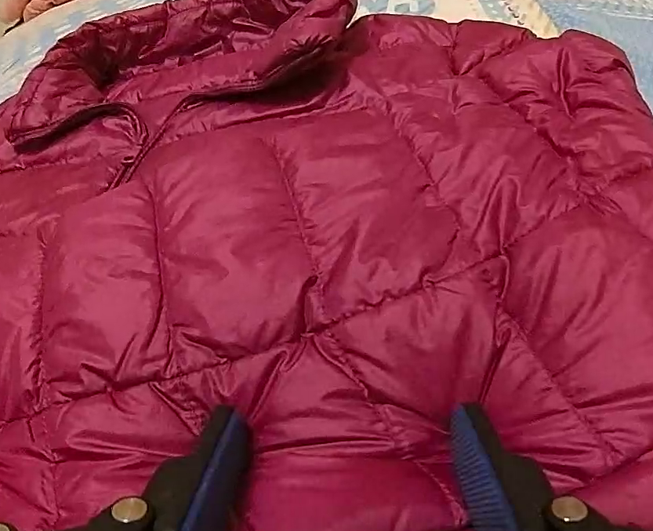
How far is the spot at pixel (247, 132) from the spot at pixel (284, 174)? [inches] 1.8 inches
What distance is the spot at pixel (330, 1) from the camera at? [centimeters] 22.1 centimeters
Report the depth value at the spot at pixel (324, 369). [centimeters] 11.5 centimeters
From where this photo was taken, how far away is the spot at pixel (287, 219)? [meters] 0.149 meters
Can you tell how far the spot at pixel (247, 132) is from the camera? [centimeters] 20.1 centimeters
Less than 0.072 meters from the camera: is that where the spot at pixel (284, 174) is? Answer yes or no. no
